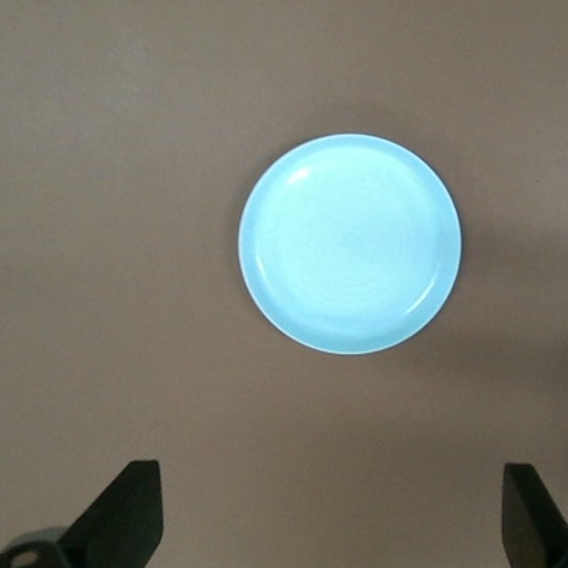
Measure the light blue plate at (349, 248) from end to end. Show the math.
Physical size ≈ 18.5 cm
Endpoints: (239, 244), (459, 244)
Apparent size = 459 - 239 = 220 px
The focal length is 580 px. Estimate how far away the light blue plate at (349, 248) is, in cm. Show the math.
Distance = focal length · physical size / apparent size = 580 · 18.5 / 220 = 48.8 cm
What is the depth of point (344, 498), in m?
0.544
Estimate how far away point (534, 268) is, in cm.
51.6
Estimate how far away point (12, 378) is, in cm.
50.8
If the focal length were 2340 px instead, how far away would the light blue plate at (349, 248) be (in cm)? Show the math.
Distance = focal length · physical size / apparent size = 2340 · 18.5 / 220 = 196.8 cm
